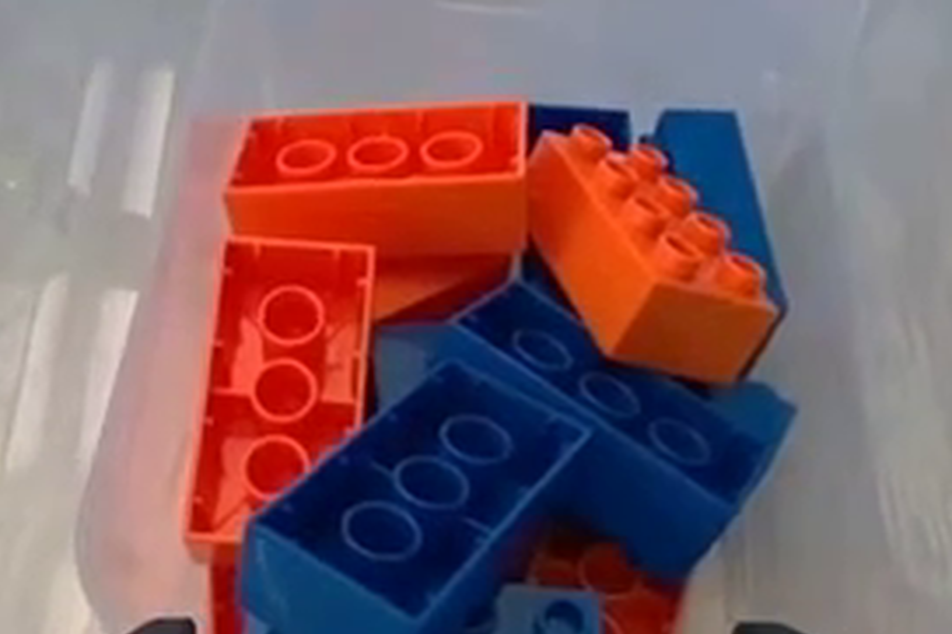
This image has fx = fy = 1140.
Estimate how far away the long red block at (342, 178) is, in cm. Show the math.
Real size ≈ 6.3 cm
Edges: (232, 178), (523, 178)
Size in the image = 523 − 232 = 291 px
Distance from the camera = focal length × real size ÷ size in the image = 1140 × 6.3 ÷ 291 = 24.7 cm
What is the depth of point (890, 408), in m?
0.29
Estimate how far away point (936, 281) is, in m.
0.31
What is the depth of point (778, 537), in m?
0.27
